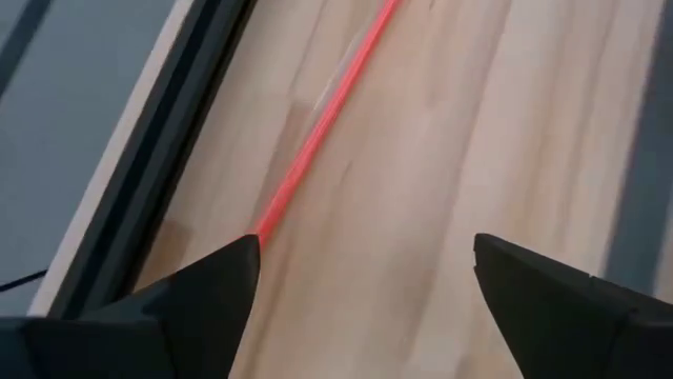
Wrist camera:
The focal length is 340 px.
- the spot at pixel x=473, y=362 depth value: 6 inches
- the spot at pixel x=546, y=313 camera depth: 3 inches
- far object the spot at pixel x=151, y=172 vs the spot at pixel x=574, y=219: The spot at pixel x=574, y=219
